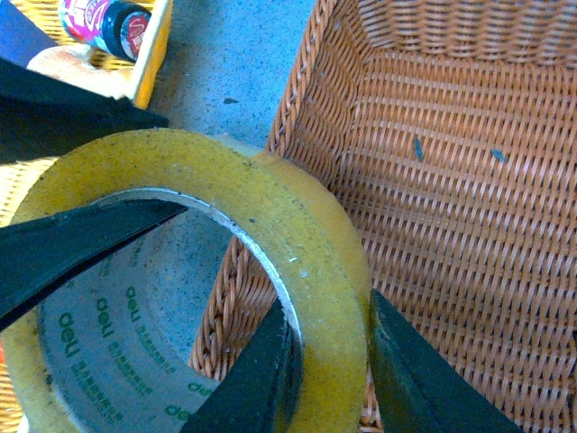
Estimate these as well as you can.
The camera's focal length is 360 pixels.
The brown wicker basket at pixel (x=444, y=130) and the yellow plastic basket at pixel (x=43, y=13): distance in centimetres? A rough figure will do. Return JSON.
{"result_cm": 39}
